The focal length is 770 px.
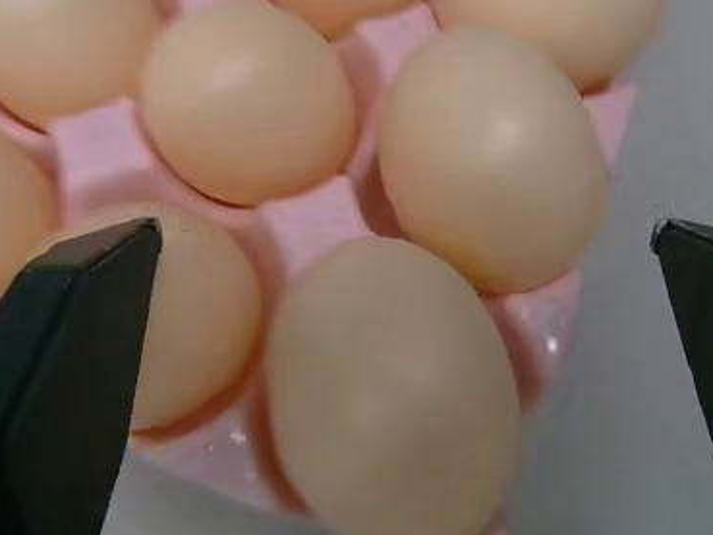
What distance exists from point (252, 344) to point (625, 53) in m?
0.091

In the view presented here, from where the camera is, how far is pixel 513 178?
11.9 centimetres

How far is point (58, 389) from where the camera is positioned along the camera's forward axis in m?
0.069

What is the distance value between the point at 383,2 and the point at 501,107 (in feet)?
0.153

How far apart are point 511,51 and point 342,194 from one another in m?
0.038

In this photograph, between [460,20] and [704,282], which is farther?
[460,20]

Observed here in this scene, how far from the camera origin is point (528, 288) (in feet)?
0.431

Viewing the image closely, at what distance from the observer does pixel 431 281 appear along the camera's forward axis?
11.4 cm

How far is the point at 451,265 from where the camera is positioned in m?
0.129

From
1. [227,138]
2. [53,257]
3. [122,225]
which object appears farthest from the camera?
[227,138]

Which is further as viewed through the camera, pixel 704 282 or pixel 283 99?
pixel 283 99

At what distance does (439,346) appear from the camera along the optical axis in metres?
0.106

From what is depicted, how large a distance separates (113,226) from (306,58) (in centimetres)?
5.3

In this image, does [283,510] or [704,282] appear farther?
[283,510]

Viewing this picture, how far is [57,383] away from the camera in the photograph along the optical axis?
0.069 meters

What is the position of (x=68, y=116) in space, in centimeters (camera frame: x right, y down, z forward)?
(-5.3, -2.8, 13.6)

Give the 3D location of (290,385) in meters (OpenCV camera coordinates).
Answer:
(-0.009, 0.017, 0.110)

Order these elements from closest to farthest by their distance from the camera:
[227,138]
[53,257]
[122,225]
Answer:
1. [53,257]
2. [122,225]
3. [227,138]

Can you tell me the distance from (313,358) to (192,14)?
65 mm

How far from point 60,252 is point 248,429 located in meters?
0.046

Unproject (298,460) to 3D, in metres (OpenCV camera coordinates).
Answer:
(-0.008, 0.027, 0.109)

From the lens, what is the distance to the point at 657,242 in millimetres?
104

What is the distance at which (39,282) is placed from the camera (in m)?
0.075
